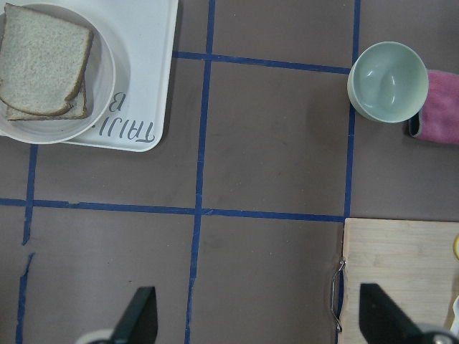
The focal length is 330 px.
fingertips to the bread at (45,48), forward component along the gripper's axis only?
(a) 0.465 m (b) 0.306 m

b

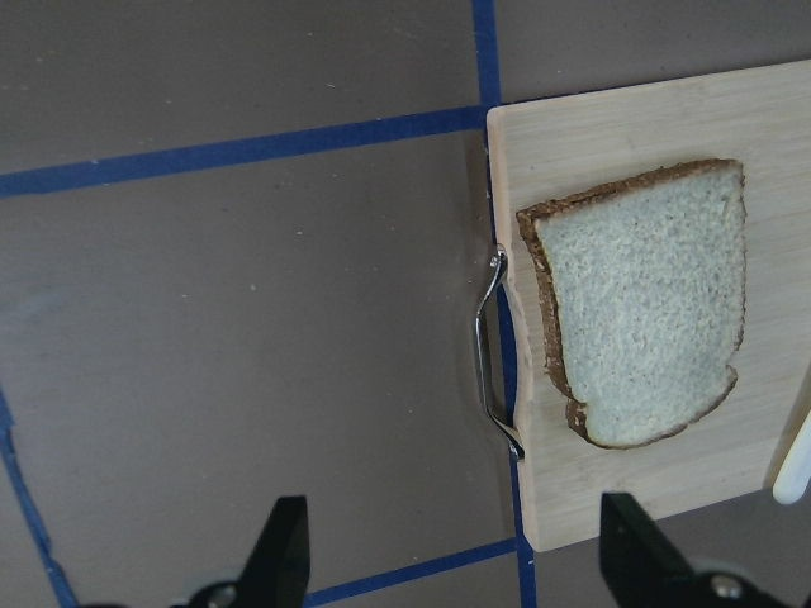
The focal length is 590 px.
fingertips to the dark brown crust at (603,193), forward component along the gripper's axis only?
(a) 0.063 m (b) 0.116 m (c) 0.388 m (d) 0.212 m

b

